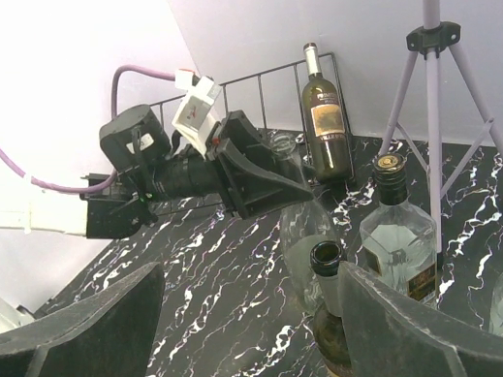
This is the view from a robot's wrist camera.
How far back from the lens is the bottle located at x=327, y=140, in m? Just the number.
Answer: 0.747
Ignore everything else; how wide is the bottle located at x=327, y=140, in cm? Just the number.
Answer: 7.3
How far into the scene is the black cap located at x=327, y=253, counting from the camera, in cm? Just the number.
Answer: 30.0
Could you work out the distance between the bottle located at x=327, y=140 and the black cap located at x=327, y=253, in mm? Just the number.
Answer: 492
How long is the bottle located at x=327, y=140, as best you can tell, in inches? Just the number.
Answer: 11.5
